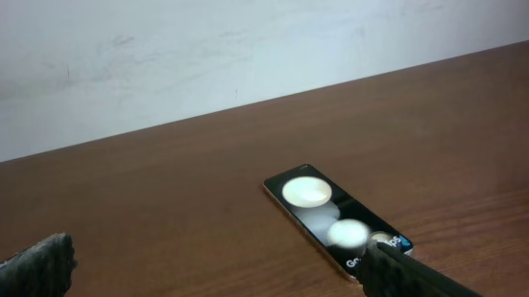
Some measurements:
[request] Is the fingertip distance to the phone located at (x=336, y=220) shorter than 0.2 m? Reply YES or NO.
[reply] NO.
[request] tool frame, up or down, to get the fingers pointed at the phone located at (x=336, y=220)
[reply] Down.
